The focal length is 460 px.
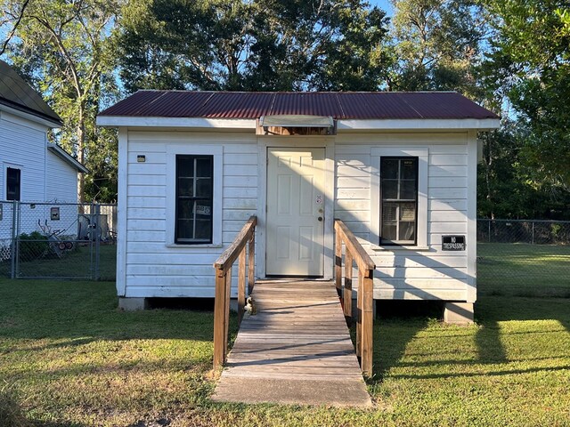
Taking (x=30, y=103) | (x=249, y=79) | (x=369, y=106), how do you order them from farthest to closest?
(x=249, y=79)
(x=30, y=103)
(x=369, y=106)

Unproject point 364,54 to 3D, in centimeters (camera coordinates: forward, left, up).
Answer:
(2291, -396, 790)

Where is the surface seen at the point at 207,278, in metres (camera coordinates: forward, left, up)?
(6.95, 1.18, -0.99)

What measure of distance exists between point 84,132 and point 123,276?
71.7ft

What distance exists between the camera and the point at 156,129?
683 cm

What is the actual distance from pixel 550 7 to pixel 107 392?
5.85 meters

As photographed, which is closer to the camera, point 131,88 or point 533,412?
point 533,412

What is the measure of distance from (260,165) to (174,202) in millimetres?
1413

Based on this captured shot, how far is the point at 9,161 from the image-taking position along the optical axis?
46.7 feet

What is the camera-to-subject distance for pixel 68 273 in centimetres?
1101

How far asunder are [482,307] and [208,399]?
5799 millimetres

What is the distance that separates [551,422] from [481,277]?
27.9 ft

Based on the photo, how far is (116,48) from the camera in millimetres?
23656

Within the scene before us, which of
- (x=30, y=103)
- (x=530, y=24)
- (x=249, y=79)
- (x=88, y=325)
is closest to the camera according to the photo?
(x=530, y=24)

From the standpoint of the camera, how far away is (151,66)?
23859 mm

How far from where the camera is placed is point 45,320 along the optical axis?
20.7 ft

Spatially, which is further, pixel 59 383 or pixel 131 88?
pixel 131 88

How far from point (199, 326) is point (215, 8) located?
20.6m

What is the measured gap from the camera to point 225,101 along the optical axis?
7758 mm

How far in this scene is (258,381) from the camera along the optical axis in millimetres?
4137

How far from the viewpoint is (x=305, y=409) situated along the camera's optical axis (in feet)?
11.9

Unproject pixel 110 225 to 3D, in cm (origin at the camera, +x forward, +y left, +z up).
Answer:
(2434, 919, -63)
